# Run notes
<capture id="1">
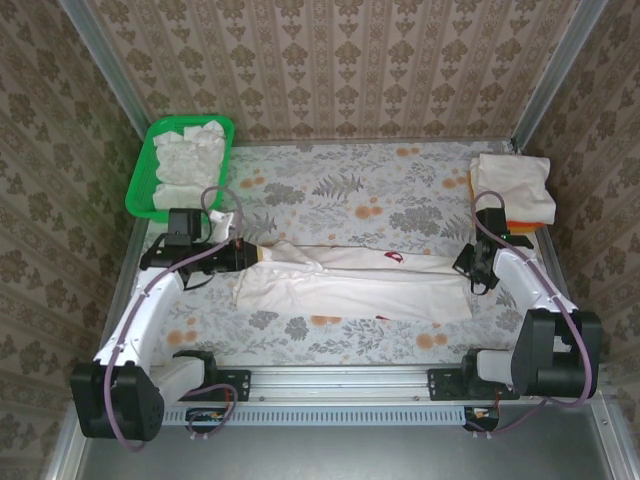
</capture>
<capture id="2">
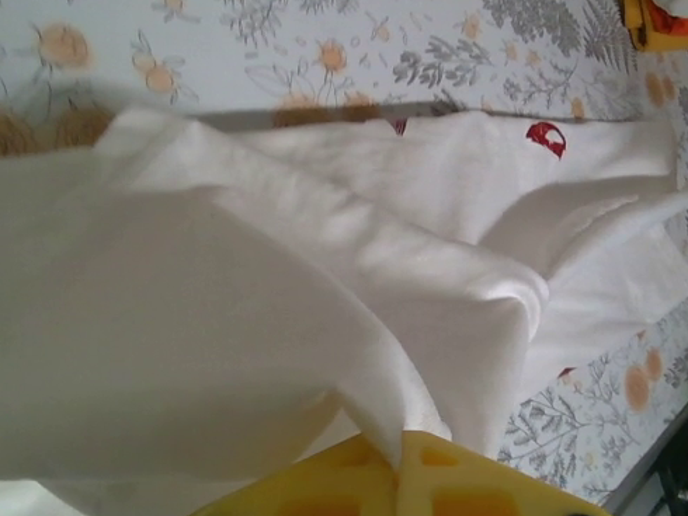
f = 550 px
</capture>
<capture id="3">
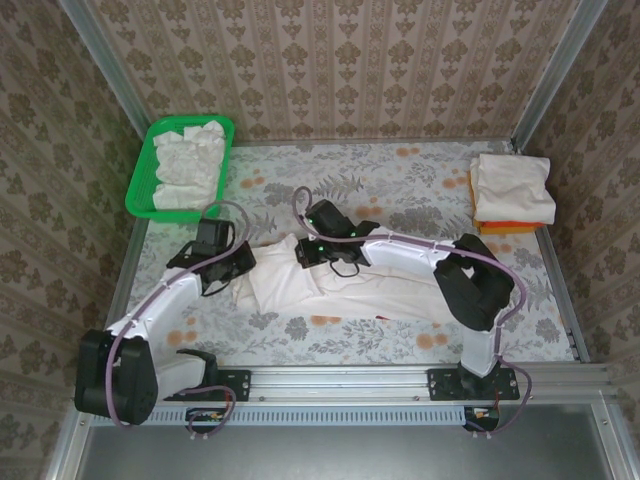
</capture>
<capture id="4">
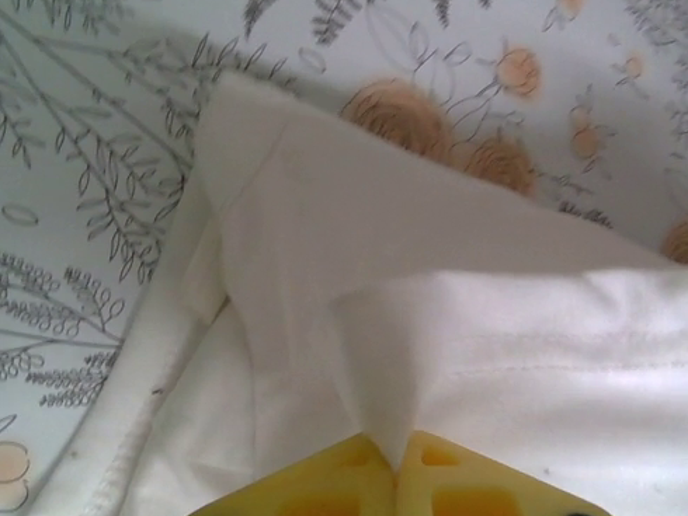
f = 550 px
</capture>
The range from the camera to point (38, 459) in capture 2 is 0.167 metres.
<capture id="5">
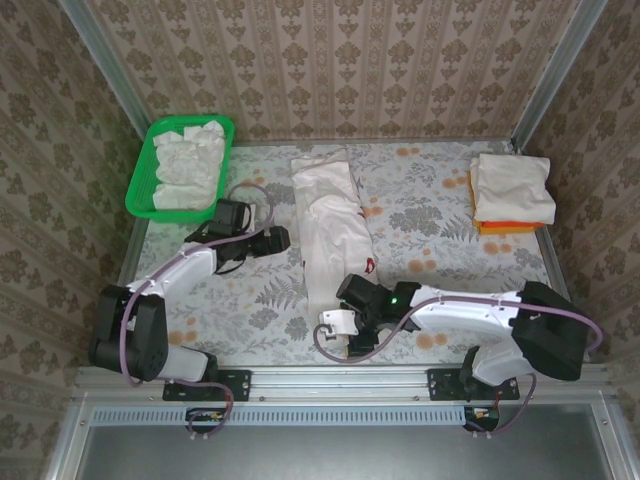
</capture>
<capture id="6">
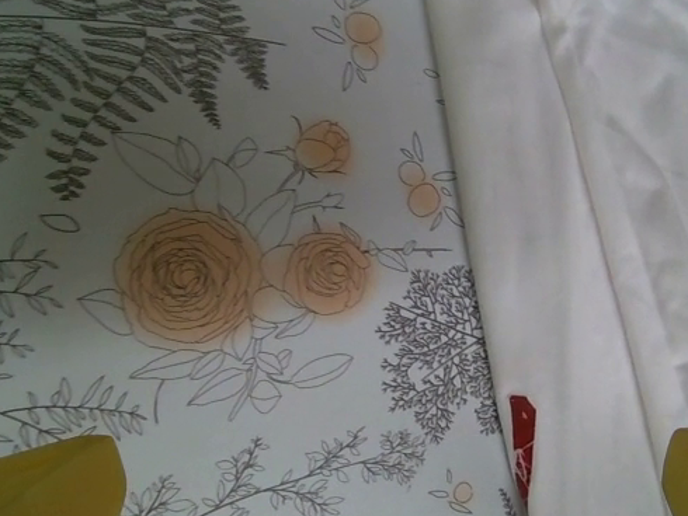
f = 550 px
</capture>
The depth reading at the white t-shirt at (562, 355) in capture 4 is 0.101 metres.
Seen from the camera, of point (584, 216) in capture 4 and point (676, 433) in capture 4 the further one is point (584, 216) in capture 4.
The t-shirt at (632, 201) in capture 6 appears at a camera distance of 0.220 metres.
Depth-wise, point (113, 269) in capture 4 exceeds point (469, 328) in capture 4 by 0.050 metres.
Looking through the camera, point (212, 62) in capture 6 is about 0.165 metres away.
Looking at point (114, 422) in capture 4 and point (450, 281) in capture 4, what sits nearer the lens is point (450, 281) in capture 4.
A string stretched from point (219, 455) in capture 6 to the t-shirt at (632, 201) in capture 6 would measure 0.186 metres.
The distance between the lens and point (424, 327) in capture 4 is 0.093 metres.
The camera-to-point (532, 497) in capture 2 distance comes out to 0.067 metres.
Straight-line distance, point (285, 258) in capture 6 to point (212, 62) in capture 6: 0.062 metres.
